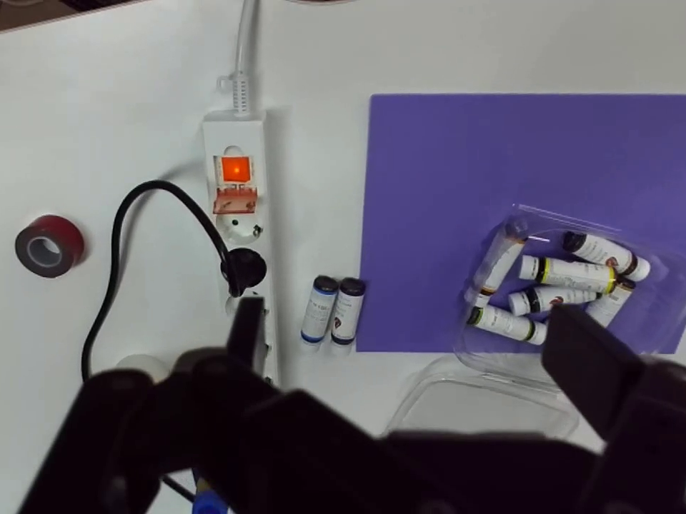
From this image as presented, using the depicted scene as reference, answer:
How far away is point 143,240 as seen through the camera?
0.477 meters

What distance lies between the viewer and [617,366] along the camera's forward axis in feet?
0.427

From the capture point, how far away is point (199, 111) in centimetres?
42.7

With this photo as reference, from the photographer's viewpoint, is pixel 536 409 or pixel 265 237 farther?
pixel 536 409

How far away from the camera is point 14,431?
577 millimetres

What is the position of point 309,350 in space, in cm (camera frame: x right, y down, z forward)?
(-3.4, 9.3, 52.0)

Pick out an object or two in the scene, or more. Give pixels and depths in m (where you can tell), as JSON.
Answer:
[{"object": "white table", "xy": [308, 178], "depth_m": 0.458}, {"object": "white power strip", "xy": [236, 136], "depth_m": 0.408}, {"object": "clear lid", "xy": [485, 404]}, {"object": "yellow-banded bottle", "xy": [577, 275], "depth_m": 0.474}, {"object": "purple mat", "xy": [421, 178], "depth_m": 0.463}]

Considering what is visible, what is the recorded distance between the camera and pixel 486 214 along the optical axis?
1.583 feet

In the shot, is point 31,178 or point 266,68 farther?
point 31,178

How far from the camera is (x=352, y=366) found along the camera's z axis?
1.821ft

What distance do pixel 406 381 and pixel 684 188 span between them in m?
0.314

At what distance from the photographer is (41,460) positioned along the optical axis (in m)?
0.599

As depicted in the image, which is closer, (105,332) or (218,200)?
(218,200)

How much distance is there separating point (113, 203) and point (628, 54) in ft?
1.459

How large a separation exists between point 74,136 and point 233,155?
14.2cm

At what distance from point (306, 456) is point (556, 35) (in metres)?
0.430

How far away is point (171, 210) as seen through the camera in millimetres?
465

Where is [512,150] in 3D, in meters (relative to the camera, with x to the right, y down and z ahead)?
(0.144, -0.090, 0.458)
